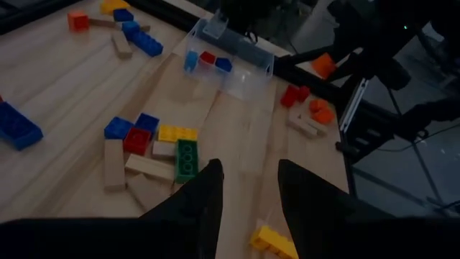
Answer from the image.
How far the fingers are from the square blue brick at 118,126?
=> Roughly 30.9cm.
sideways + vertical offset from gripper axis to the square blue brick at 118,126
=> Left by 18.5cm, down by 6.0cm.
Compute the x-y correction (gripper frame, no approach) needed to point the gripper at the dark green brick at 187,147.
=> Left by 7.9cm, down by 9.0cm.
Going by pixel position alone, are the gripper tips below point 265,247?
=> No.
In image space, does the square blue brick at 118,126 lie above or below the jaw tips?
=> Above.
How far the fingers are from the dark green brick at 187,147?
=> Roughly 26.3cm.
